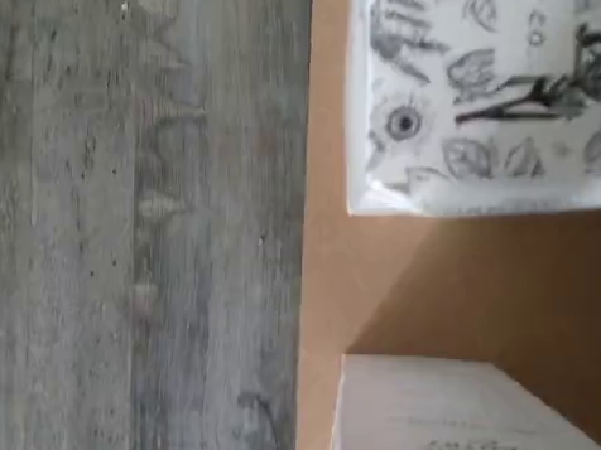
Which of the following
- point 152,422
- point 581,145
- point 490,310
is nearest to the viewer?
point 581,145

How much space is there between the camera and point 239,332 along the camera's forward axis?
40.4 centimetres

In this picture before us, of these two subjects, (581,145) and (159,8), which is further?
(159,8)

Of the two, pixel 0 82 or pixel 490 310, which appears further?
pixel 0 82

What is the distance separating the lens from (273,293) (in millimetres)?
404

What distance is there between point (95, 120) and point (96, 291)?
0.299 feet

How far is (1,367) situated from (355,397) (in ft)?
0.812

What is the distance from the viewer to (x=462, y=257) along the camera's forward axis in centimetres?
33.0

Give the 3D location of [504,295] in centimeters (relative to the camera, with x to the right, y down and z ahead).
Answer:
(8.8, 3.1, 32.9)

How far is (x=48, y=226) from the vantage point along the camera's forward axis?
406mm

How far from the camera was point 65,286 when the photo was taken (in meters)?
0.405

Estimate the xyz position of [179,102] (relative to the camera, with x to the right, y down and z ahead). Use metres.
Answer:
(-0.064, -0.065, 0.407)

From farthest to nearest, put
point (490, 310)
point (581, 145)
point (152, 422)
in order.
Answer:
point (152, 422) > point (490, 310) > point (581, 145)

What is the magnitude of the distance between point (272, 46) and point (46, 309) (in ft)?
0.604

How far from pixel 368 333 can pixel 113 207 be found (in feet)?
0.523

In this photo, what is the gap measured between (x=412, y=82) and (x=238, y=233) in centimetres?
26.3

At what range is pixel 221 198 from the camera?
406 mm

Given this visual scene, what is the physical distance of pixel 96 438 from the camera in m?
0.403

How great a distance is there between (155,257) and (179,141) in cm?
6.3

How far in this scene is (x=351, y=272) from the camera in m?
0.333

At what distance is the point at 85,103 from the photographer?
40.7 cm

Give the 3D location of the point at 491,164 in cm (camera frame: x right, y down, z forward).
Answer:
(3.7, -1.2, 14.6)
